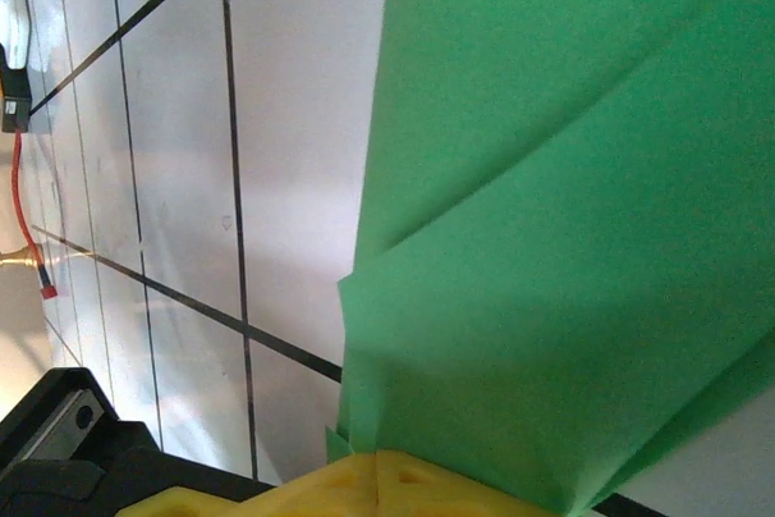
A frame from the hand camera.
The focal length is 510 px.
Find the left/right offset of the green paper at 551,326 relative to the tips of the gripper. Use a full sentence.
Taken left-right from the claw, the green paper at 551,326 is located 21 mm right.
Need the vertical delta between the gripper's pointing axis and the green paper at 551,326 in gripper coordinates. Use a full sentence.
Viewed through the wrist-mounted camera, the green paper at 551,326 is displaced vertically from the gripper's boresight by 40 mm up.
